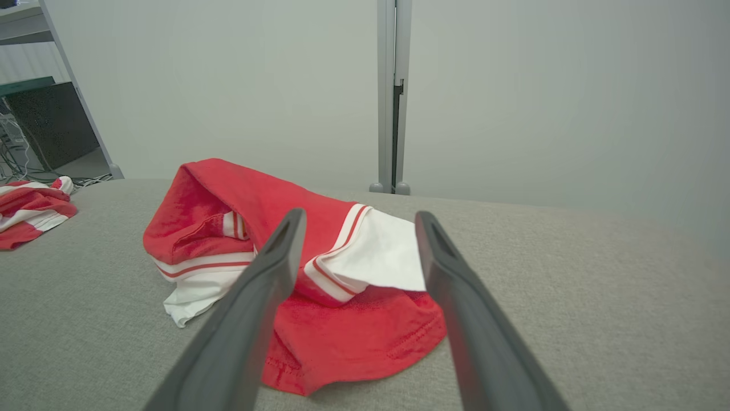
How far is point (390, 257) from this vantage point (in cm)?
24.5

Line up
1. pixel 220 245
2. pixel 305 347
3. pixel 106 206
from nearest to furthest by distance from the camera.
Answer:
pixel 305 347, pixel 220 245, pixel 106 206

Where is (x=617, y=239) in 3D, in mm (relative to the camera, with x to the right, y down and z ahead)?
(314, 46, 329)

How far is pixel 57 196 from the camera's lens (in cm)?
43.2

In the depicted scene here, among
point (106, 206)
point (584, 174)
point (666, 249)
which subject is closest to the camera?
point (666, 249)

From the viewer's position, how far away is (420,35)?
572mm

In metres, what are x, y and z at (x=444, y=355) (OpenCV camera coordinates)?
(0.062, 0.115, 0.206)

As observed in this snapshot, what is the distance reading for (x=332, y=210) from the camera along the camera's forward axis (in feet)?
0.930

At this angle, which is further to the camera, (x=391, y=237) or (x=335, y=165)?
(x=335, y=165)

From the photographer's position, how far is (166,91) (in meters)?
0.771

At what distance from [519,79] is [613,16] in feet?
0.601

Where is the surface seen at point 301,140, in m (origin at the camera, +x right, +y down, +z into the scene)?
(-0.163, -0.167, 0.743)

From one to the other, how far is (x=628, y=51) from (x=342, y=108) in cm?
58.6

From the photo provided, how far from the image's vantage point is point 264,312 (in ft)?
0.225

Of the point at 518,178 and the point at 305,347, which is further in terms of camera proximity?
the point at 518,178

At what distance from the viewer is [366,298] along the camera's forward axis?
235mm

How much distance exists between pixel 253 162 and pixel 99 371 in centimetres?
67.0

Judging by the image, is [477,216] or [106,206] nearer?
[477,216]

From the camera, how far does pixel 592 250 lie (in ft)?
1.016

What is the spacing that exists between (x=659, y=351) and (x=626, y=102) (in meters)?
0.556

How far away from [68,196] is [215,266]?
1.449 feet

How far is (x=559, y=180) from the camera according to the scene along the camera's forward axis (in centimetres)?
64.5

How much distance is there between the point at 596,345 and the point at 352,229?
21.9 centimetres
